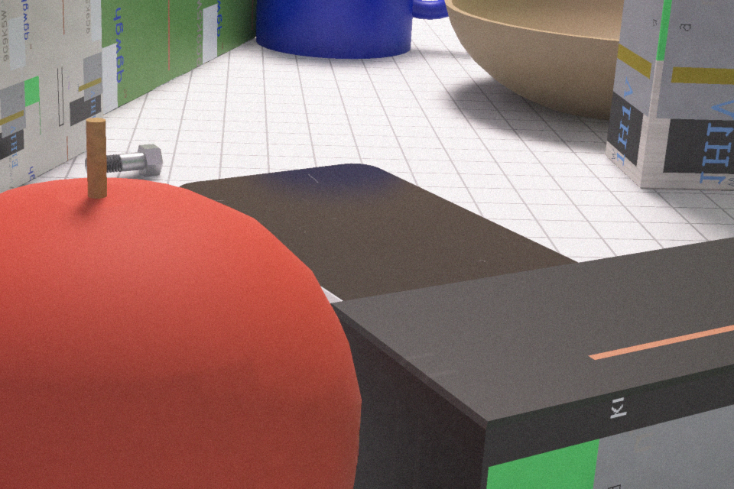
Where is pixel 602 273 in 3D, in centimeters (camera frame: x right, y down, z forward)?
(4.4, 0.5, 22.6)

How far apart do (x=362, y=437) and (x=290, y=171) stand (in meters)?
0.193

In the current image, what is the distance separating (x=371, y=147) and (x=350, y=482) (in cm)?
29.3

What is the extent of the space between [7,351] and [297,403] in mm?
35

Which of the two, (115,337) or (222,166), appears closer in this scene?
(115,337)

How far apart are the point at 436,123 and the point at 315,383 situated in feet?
1.129

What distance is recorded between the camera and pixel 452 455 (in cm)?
17.6

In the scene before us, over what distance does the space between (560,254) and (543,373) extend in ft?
0.467

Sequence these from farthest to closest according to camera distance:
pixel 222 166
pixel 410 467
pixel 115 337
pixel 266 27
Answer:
pixel 266 27 > pixel 222 166 > pixel 410 467 > pixel 115 337

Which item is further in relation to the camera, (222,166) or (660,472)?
(222,166)

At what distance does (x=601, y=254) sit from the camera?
1.148 feet

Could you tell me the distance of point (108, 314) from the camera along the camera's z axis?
14.0 centimetres

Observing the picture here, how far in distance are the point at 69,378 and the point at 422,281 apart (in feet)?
0.557

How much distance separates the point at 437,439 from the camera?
179mm

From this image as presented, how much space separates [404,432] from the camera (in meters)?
0.188

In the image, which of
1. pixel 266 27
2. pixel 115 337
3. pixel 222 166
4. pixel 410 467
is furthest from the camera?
pixel 266 27

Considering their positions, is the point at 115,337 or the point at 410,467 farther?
the point at 410,467

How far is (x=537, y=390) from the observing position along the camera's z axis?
17.8cm

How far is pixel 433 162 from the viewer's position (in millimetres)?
434

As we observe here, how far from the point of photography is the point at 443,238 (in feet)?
1.084

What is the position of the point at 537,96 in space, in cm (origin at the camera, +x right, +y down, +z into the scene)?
(7.0, -6.1, 50.3)

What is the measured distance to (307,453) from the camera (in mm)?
151

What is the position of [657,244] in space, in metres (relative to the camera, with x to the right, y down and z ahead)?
(0.086, 0.000, 0.362)
